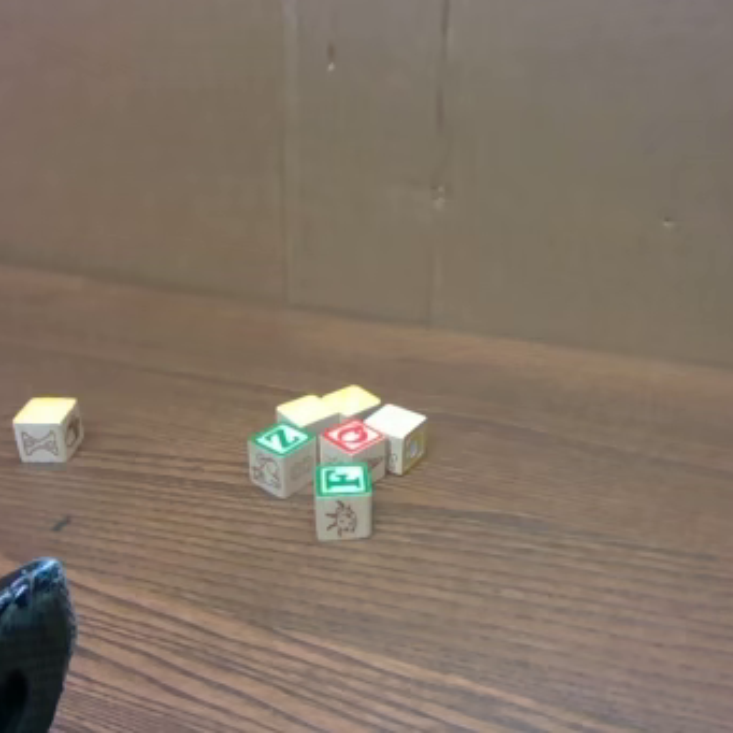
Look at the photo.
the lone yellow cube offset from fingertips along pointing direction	30 centimeters
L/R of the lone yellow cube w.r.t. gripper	left
